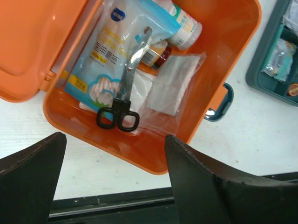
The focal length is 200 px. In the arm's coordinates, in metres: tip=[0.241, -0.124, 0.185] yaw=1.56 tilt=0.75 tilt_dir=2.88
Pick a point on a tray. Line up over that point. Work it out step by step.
Tray: pixel (270, 86)
Where the gripper would land: (95, 109)
Error right in the picture ≈ 0.329 m
Error up in the picture ≈ 0.034 m
Picture right, in the arm's axes = (cos(yaw), sin(yaw)) = (cos(1.56), sin(1.56)) = (0.011, 1.000)
Picture up, in the arm's axes = (-sin(yaw), cos(yaw)) = (-1.000, 0.011)
Move = error right × picture right + error up × picture up = 0.329 × (0.011, 1.000) + 0.034 × (-1.000, 0.011) = (-0.030, 0.329) m
New position = tip + move = (0.241, -0.124) + (-0.030, 0.329) = (0.211, 0.205) m
Length of the move = √((-0.030)² + 0.329²) = 0.330 m
Lined up to begin with (within 0.02 m)? 0.330 ≥ 0.02, so no
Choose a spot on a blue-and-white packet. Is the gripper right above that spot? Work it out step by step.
Blue-and-white packet: pixel (111, 52)
Where the gripper would land: (95, 109)
Error right in the picture ≈ 0.018 m
Error up in the picture ≈ 0.078 m
Picture right, in the arm's axes = (cos(yaw), sin(yaw)) = (cos(1.56), sin(1.56)) = (0.011, 1.000)
Picture up, in the arm's axes = (-sin(yaw), cos(yaw)) = (-1.000, 0.011)
Move = error right × picture right + error up × picture up = 0.018 × (0.011, 1.000) + 0.078 × (-1.000, 0.011) = (-0.078, 0.019) m
New position = tip + move = (0.241, -0.124) + (-0.078, 0.019) = (0.163, -0.105) m
Length of the move = √((-0.078)² + 0.019²) = 0.080 m
Lined up (within 0.02 m)? 0.080 ≥ 0.02, so no
